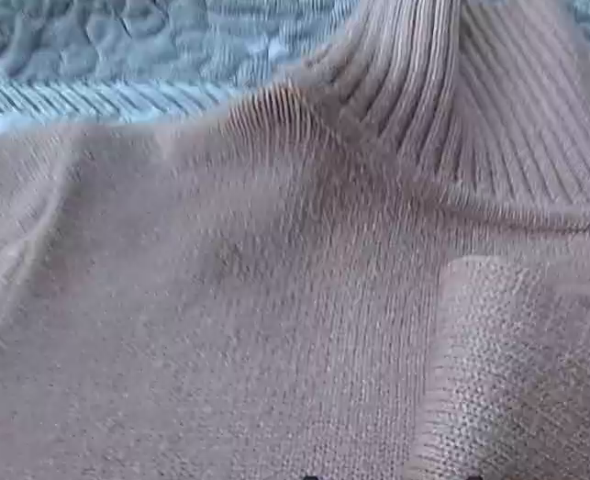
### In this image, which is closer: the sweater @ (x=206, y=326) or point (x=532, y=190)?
The sweater @ (x=206, y=326).

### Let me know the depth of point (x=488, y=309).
~14.8 cm.

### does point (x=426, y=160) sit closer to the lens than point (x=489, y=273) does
Nope.

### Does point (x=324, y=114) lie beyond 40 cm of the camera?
Nope.

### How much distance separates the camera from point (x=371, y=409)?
~15.2 cm.

